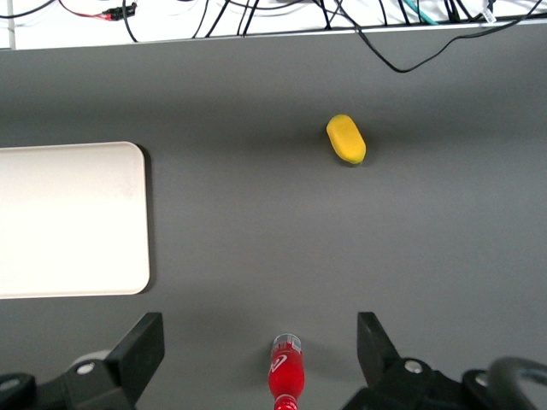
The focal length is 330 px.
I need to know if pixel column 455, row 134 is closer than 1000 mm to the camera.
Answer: yes
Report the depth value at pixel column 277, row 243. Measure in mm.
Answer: 573 mm
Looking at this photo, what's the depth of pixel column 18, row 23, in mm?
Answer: 592 mm
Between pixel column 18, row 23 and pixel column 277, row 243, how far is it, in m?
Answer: 0.614 m
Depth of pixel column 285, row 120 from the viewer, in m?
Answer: 0.572 m
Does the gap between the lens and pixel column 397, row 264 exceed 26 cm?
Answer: yes
